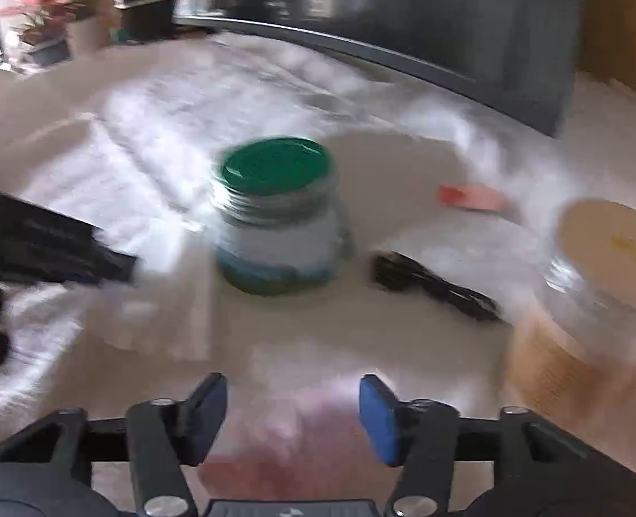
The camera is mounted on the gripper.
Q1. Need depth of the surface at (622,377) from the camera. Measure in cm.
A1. Estimated at 14.3 cm.

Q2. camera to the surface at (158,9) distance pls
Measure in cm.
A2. Around 71.3 cm.

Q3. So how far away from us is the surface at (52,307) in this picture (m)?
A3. Close to 0.260 m.

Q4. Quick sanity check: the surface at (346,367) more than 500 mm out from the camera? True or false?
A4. False.

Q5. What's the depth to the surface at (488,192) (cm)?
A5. The surface at (488,192) sits about 33.2 cm away.

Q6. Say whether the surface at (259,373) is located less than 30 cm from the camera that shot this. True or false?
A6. True.

